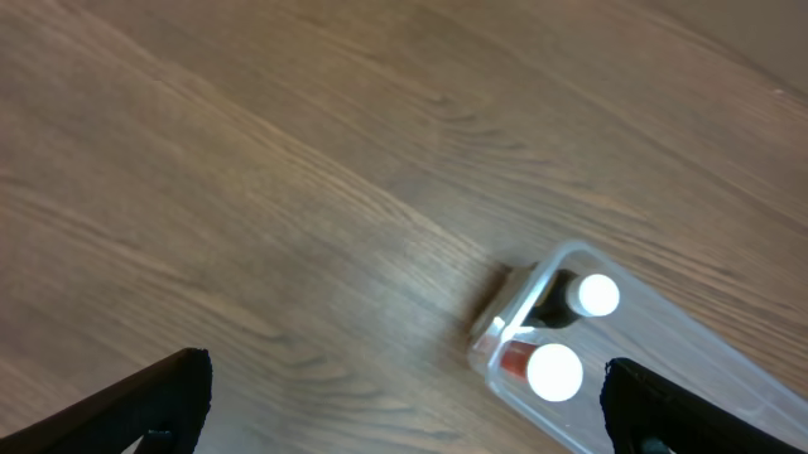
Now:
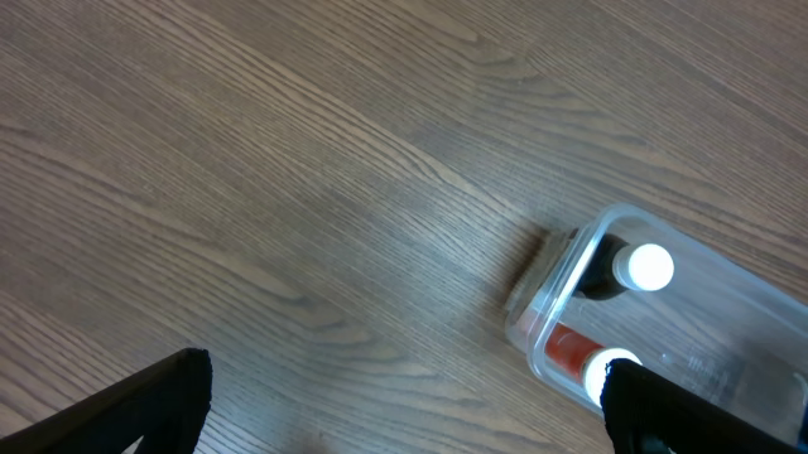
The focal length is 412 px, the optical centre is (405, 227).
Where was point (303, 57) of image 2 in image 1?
[286, 114]
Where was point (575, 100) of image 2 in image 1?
[529, 151]
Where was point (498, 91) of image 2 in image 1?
[461, 144]
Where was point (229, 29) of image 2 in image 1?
[218, 89]
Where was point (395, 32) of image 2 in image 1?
[369, 92]
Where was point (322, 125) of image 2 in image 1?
[303, 174]
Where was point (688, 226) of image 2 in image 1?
[635, 261]
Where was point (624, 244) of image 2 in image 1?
[575, 275]
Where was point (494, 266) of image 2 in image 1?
[462, 301]
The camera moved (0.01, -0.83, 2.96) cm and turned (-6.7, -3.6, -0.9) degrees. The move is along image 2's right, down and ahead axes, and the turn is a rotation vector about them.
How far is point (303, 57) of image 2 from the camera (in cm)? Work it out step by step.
Match in image 1: (286, 114)
Lens distortion: small
Without the rotation = (286, 114) rotated by (6.7, 3.6, 0.9) degrees = (312, 61)
Disparity in x = 312 − 303 = 9 px, too small to triangulate
Depth by eye ≈ 36.1 cm
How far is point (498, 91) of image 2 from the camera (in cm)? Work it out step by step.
Match in image 1: (461, 144)
Lens distortion: small
Without the rotation = (461, 144) rotated by (6.7, 3.6, 0.9) degrees = (492, 92)
Disparity in x = 492 − 498 = -6 px, too small to triangulate
Depth by eye ≈ 37.3 cm
